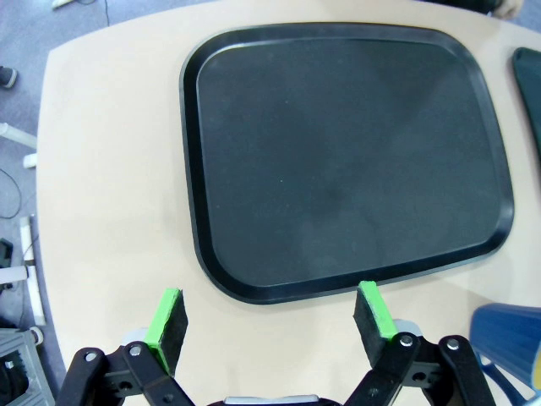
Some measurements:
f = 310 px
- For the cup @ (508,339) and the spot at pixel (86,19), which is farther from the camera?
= spot at pixel (86,19)
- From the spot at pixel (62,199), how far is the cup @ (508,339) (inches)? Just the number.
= 18.0
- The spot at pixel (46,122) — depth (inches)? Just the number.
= 10.6
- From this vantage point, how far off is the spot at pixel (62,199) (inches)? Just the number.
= 10.4
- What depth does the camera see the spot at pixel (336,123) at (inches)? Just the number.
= 10.9
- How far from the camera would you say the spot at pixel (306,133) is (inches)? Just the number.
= 10.8
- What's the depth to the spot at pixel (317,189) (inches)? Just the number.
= 10.7
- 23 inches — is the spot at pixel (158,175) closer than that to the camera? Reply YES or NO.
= YES.
